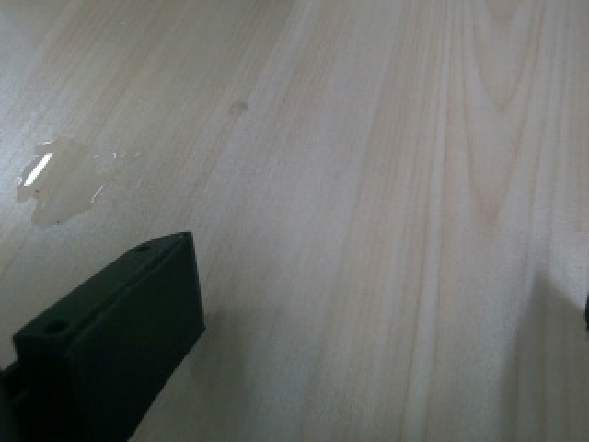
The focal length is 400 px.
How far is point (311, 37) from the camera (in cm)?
14.2
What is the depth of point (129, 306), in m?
0.06
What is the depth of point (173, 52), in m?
0.14
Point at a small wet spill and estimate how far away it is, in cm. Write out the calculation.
Location: (61, 179)
Edge pixels: (33, 222), (85, 146)
Size in pixels = √((85 − 33)² + (222 − 146)²) = 92 px
True size ≈ 2.6 cm
Depth = focal length × true size ÷ size in pixels = 400 × 2.6 ÷ 92 = 11.3 cm
